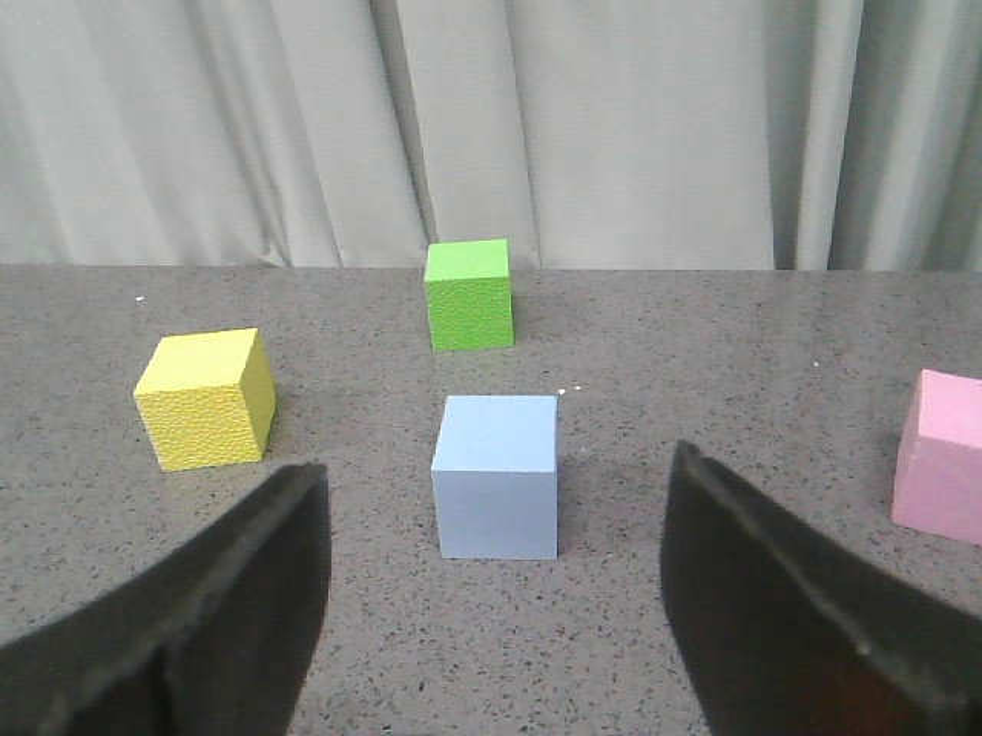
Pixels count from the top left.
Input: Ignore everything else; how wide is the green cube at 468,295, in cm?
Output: Around 6.1 cm across.
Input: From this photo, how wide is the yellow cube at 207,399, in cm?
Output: Probably around 8.7 cm.
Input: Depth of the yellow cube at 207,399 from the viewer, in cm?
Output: That's 44.0 cm.
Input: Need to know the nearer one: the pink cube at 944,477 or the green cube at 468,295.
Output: the pink cube
